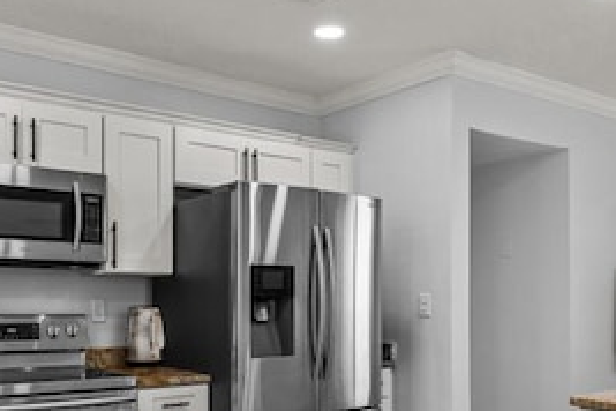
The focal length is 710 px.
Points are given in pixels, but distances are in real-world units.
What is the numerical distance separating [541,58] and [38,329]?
299cm

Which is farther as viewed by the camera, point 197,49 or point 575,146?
point 575,146

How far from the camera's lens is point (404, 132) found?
419 cm

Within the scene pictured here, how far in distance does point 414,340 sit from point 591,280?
4.75ft

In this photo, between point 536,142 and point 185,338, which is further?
point 536,142

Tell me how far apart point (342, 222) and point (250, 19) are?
105 centimetres

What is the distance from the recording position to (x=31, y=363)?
316cm

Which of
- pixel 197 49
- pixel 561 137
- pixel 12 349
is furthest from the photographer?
pixel 561 137

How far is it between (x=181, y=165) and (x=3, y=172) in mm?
925

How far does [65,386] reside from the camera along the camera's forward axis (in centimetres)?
271

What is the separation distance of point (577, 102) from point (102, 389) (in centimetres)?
346

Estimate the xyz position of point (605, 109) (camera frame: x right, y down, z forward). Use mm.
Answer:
(1893, -578, 4968)

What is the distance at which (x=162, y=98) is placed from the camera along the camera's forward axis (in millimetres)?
4007

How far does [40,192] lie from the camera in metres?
3.10

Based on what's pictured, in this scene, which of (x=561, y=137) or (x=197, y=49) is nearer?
(x=197, y=49)

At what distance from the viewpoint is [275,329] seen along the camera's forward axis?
3.30 m

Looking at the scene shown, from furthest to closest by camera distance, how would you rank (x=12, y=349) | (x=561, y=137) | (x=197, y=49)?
(x=561, y=137) > (x=197, y=49) > (x=12, y=349)

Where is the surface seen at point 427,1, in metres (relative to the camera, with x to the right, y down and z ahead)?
(0.50, -0.87, 3.35)

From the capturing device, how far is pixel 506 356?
486cm

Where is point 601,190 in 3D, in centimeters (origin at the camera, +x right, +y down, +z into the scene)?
(187, -6, 488)

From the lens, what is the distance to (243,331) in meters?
3.17

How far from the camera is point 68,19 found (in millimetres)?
3363

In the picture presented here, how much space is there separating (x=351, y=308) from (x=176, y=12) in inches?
63.6
